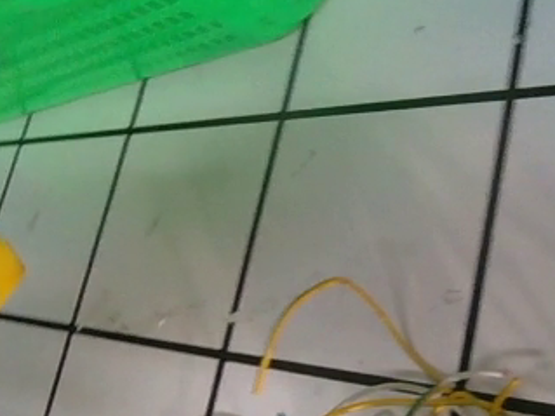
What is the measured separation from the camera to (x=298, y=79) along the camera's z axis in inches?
11.48

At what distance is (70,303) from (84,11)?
13.7 centimetres

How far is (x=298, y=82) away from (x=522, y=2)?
0.096m

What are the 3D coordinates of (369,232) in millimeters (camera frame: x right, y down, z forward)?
(33, 9, 240)

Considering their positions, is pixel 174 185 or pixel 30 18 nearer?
pixel 30 18

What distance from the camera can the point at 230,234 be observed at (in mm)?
284

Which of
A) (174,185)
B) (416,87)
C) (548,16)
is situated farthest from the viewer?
(174,185)

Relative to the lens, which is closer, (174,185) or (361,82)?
(361,82)

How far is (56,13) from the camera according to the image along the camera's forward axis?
0.275 metres

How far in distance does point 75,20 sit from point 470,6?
5.88 inches

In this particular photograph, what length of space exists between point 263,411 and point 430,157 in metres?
0.107

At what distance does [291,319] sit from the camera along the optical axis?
0.816ft

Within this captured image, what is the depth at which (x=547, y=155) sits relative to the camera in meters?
0.207

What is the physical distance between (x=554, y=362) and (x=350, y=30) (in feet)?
0.521

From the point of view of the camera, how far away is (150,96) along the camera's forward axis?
354 millimetres

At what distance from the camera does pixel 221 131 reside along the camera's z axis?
312 millimetres

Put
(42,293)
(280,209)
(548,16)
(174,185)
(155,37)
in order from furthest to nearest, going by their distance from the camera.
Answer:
1. (42,293)
2. (174,185)
3. (155,37)
4. (280,209)
5. (548,16)

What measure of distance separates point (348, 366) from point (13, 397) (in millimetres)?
193

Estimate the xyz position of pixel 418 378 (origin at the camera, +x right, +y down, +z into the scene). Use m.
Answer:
(0.044, 0.053, 0.208)

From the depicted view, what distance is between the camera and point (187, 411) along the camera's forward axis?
26.5cm

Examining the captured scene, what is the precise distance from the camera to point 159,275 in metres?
0.304

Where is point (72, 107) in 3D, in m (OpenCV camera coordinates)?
(-0.111, -0.054, 0.399)

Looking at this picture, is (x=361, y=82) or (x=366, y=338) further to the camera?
(x=361, y=82)
